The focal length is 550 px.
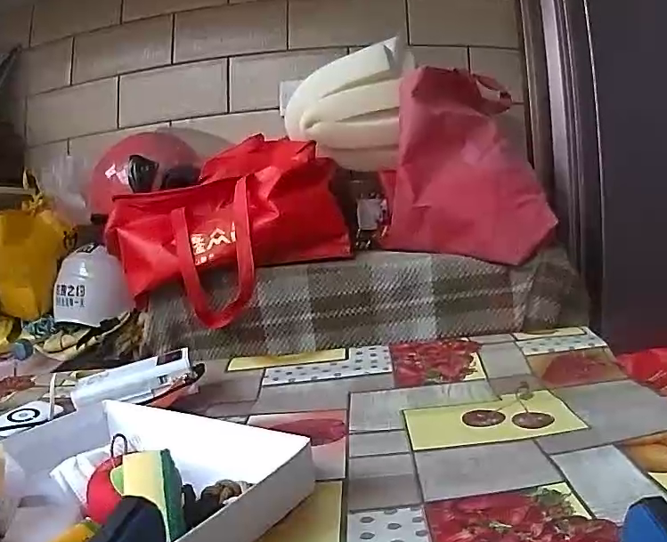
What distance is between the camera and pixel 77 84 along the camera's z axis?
1197 millimetres

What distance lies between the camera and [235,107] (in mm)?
1196

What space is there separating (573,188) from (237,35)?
80.9 centimetres

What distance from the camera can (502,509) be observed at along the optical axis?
0.33 meters

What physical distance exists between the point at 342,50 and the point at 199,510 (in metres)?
1.08

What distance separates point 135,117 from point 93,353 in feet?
1.89

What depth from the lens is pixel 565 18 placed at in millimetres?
860

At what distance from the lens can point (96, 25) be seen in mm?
1184

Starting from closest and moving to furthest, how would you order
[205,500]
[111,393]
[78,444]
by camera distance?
[205,500]
[78,444]
[111,393]

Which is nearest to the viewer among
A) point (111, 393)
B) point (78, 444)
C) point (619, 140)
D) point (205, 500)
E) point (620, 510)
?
point (620, 510)

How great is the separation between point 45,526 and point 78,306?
753mm

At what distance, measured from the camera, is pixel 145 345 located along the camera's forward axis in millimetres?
898

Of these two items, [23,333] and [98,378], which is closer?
[98,378]

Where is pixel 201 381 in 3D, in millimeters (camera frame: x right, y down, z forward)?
(-166, 134, 665)

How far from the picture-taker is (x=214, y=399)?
24.22 inches

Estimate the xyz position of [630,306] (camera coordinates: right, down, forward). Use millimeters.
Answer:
(491, 49, 817)

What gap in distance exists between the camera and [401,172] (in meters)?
0.86

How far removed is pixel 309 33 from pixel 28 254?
2.511ft

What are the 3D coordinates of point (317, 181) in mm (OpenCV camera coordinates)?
(-28, -151, 915)

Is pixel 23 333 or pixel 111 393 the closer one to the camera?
pixel 111 393

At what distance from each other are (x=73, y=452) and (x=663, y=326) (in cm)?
89.1

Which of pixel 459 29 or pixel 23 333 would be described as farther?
pixel 459 29

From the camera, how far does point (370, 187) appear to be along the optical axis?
1037 millimetres
